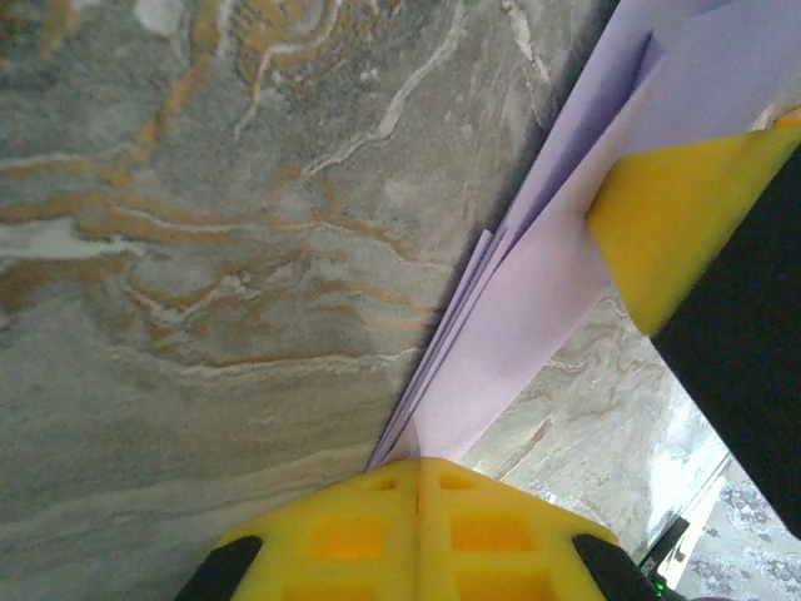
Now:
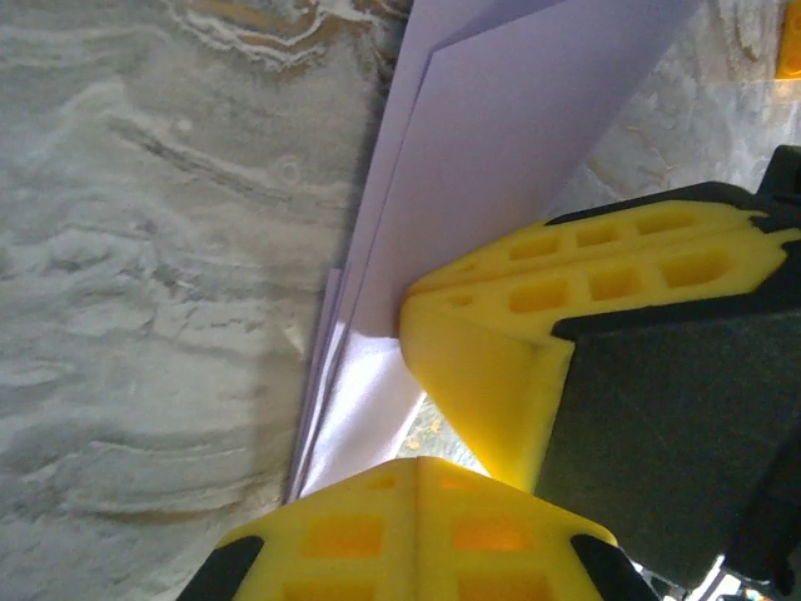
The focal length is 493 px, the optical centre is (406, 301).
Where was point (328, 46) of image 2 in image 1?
[19, 312]
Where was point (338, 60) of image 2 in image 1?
[47, 328]
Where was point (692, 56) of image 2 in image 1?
hidden
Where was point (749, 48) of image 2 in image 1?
hidden
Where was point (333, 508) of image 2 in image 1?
on the gripper
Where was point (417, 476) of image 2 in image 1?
on the gripper
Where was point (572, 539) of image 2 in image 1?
on the gripper
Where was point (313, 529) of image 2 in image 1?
on the gripper
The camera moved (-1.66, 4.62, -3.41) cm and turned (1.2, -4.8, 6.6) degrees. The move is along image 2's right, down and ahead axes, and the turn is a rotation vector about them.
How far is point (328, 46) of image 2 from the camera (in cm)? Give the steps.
Match in image 1: (19, 312)
Lens distortion: small
Corrected for the turn = (19, 312) rotated by (-1.2, 4.8, -6.6) degrees = (85, 361)
Disparity in y = 361 - 46 = 315 px
Pixels from centre = 361 - 301 = 60 px
Depth = (focal length * move down - pixels from centre * move ahead) / disparity = (493 * 4.62 - 60 * (-3.41)) / 315 = (2277.66 - (-204.6)) / 315 = 2482.26 / 315 = 7.9 cm
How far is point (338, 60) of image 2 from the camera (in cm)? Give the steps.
Match in image 1: (47, 328)
Lens distortion: small
Corrected for the turn = (47, 328) rotated by (-1.2, 4.8, -6.6) degrees = (112, 373)
Disparity in y = 373 - 60 = 313 px
Pixels from centre = 373 - 301 = 72 px
Depth = (focal length * move down - pixels from centre * move ahead) / disparity = (493 * 4.62 - 72 * (-3.41)) / 313 = (2277.66 - (-245.52)) / 313 = 2523.18 / 313 = 8.1 cm
